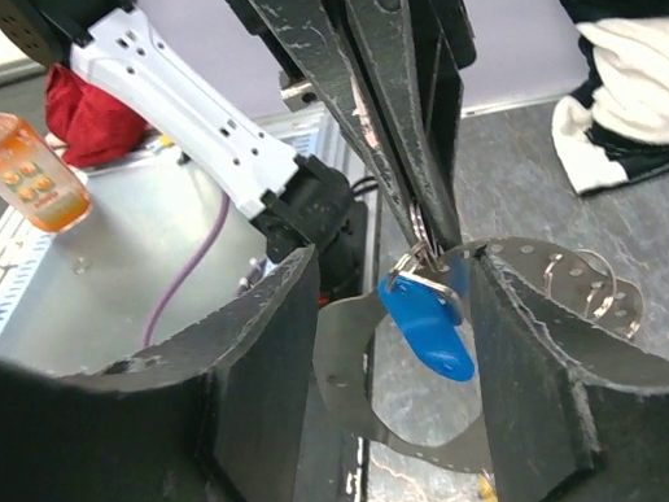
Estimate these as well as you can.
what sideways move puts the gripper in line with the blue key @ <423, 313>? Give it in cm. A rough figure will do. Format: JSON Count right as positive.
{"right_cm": 1}
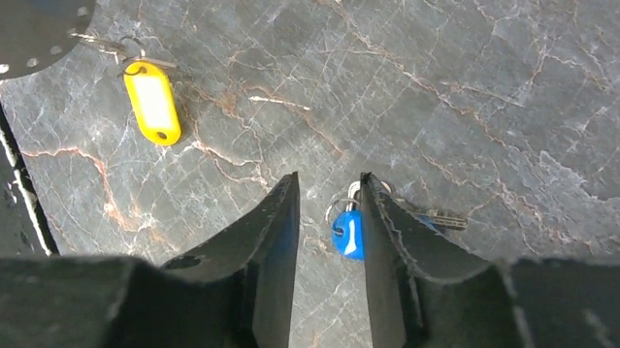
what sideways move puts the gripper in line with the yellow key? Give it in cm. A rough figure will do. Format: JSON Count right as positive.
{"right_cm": -9}
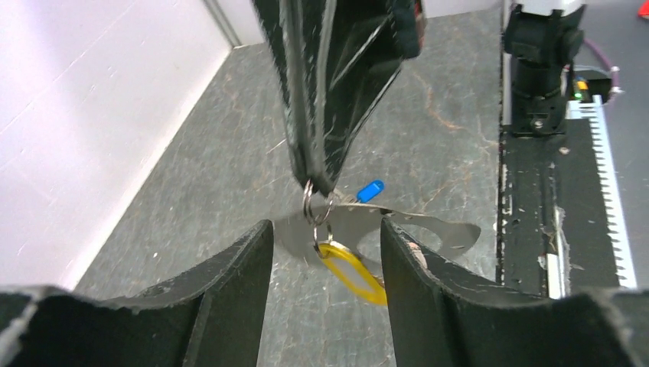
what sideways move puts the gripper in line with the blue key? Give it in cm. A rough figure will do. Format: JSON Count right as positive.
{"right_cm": 8}
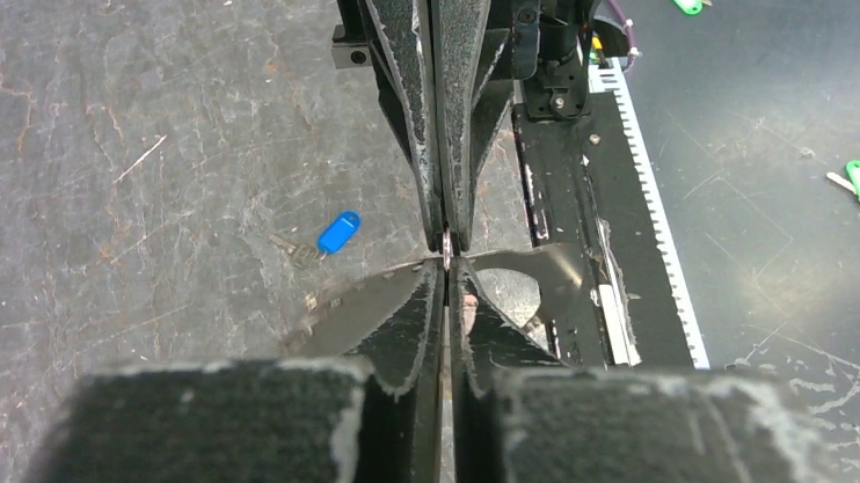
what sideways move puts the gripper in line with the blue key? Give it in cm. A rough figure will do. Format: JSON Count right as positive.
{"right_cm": -10}
